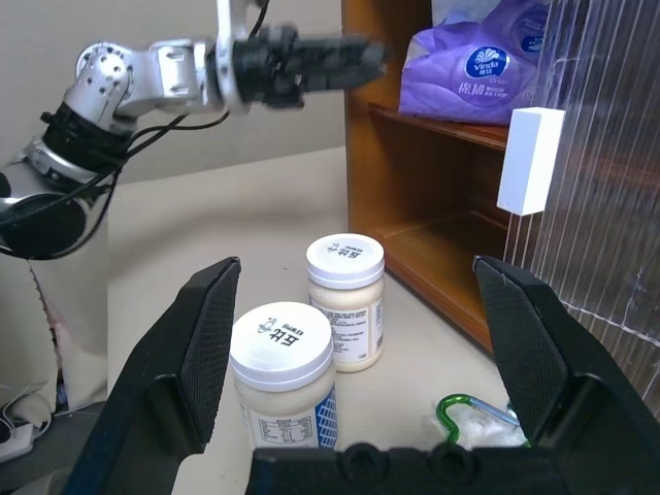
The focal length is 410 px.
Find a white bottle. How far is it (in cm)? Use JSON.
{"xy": [344, 262], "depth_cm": 26.5}
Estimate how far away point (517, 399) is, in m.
0.085
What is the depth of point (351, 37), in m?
0.309
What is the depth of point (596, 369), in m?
0.068
